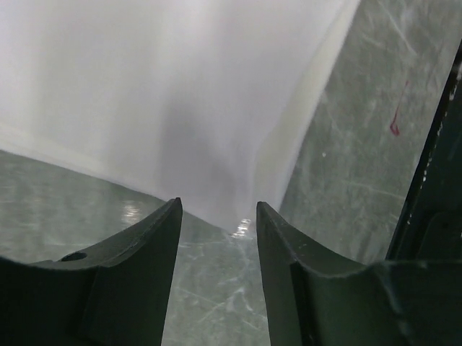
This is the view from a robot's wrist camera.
1. Is the cloth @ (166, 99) left or right of the gripper, and by how much, in cm? Reply in plain English.
I'd say 3.7 cm left.
2. Report the distance the cloth lies ahead of the fingertips along the gripper's heading. I need it in cm. Reply in plain English.
Around 7.4 cm to go.
